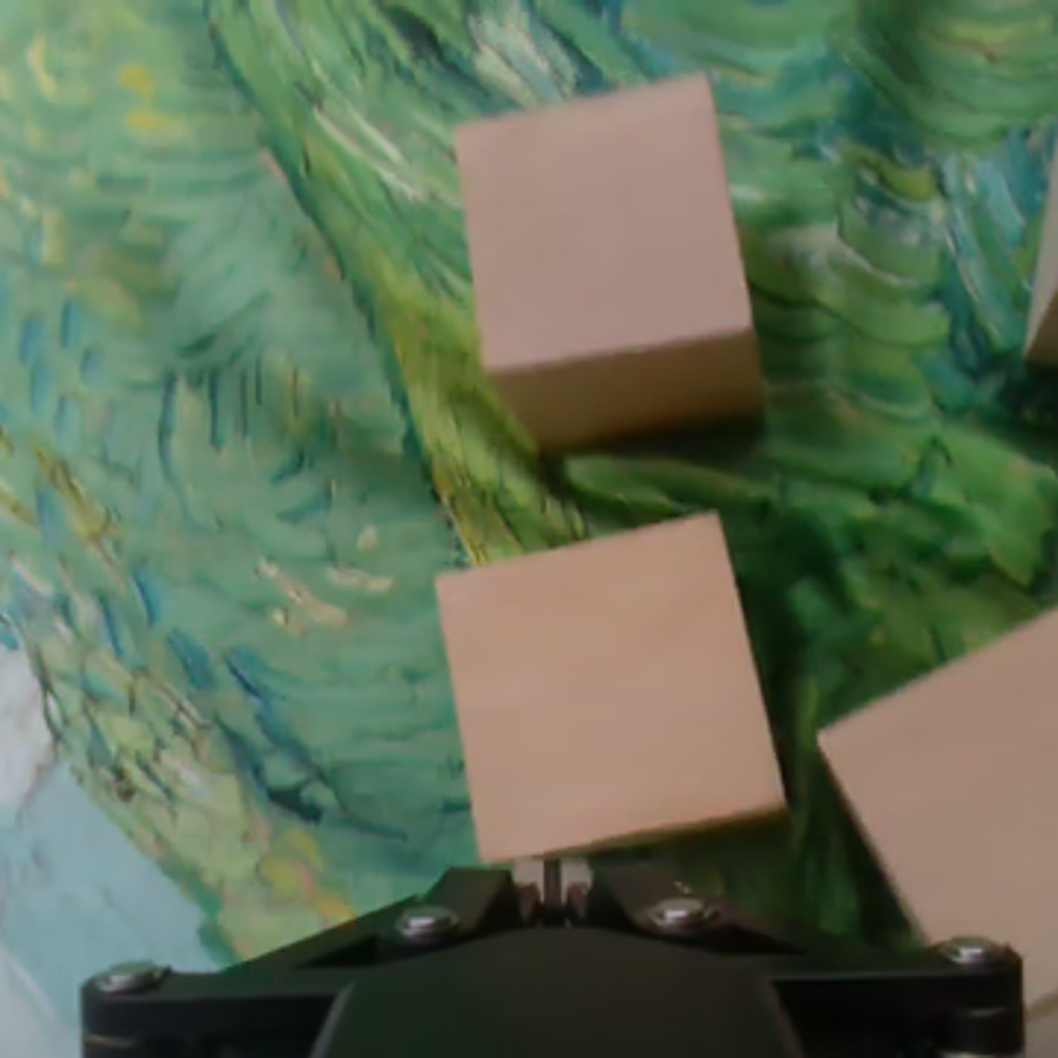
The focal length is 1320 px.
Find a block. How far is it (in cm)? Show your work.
Location: (598, 192)
Edges: (575, 104), (634, 434)
Size in pixels = sqrt((634 - 575)^2 + (434 - 104)^2) = 335 px
Physical size ≈ 7.8 cm
Depth = focal length * physical size / size in pixels = 1320 * 7.8 / 335 = 30.7 cm
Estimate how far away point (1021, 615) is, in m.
0.306
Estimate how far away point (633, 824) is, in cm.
25.8
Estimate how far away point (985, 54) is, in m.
0.341
